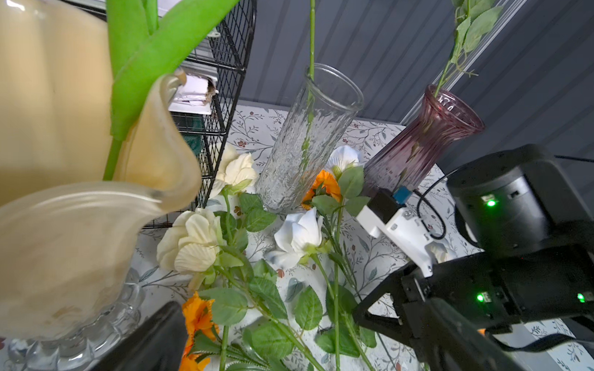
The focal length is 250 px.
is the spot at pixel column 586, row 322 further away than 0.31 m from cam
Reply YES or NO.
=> NO
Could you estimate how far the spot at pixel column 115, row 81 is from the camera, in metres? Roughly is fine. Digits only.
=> 0.12
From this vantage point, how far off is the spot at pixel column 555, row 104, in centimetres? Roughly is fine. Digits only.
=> 51
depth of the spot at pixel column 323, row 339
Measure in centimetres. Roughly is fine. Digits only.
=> 30
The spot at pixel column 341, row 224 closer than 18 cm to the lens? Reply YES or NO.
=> NO
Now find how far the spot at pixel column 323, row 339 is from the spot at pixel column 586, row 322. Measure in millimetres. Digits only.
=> 228
